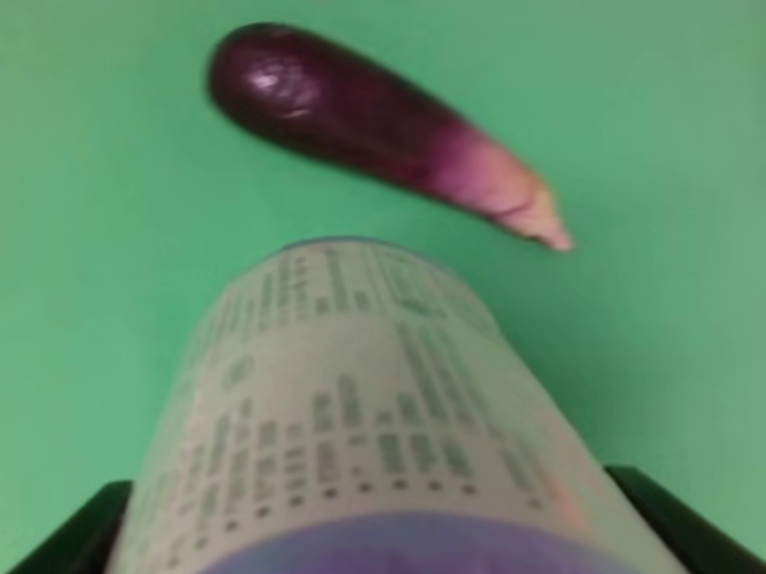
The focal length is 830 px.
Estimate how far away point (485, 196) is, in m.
0.34
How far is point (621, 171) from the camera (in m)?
0.39
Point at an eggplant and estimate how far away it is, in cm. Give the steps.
Location: (369, 122)
Opposite edges: (380, 179), (417, 87)
Span in pixels = sqrt((417 - 380)^2 + (179 - 87)^2) = 99 px
True span: about 3.9 cm
Distance = focal length * true span / span in pixels = 830 * 3.9 / 99 = 32.7 cm
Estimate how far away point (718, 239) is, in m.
0.40
